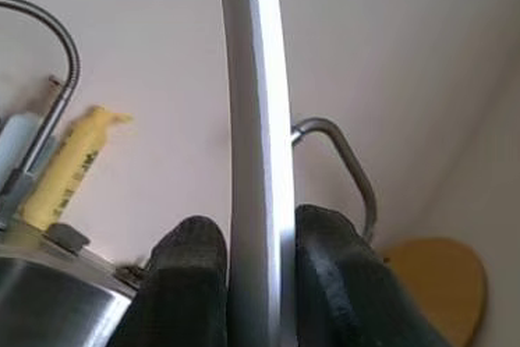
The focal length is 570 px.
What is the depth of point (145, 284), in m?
0.07
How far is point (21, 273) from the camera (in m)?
0.63
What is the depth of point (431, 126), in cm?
85.1
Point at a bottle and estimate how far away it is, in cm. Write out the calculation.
Location: (82, 145)
Endpoints: (28, 224), (109, 110)
Span in pixels = sqrt((109 - 28)^2 + (224 - 110)^2) = 140 px
Actual span ≈ 18.5 cm
Distance from the camera = focal length * actual span / span in pixels = 570 * 18.5 / 140 = 75.3 cm
